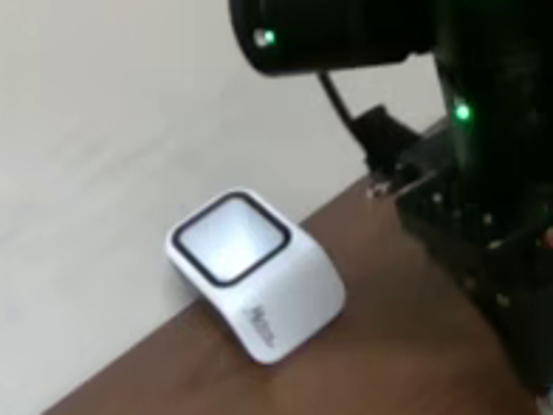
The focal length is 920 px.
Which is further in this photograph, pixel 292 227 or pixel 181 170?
pixel 181 170

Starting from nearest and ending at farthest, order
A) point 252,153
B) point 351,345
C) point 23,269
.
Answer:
point 351,345
point 23,269
point 252,153

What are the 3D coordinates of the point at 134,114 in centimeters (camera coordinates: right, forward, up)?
(-11.3, 73.3, 7.5)

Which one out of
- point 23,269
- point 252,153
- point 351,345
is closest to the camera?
point 351,345

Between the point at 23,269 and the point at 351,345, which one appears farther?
the point at 23,269

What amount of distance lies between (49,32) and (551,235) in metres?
0.464

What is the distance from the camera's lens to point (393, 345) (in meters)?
0.631

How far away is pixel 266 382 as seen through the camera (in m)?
0.659

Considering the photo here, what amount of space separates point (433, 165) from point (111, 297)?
43.0cm

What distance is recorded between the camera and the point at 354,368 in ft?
2.063

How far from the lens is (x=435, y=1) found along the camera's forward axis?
1.051ft

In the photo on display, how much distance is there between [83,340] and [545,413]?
44.3cm

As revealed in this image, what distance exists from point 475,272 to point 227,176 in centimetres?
44.9

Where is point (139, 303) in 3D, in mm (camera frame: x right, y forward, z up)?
(-113, 773, -79)

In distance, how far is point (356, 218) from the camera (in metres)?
0.792

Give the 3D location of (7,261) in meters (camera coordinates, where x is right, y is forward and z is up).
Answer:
(-0.206, 0.714, -0.041)

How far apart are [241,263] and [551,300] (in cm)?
34.1

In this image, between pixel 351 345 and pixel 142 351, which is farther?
pixel 142 351

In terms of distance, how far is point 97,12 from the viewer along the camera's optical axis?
0.702m

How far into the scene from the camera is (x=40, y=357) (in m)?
0.744

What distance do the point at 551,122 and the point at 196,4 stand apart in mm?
460

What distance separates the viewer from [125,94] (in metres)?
0.726

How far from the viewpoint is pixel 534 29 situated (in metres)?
0.314
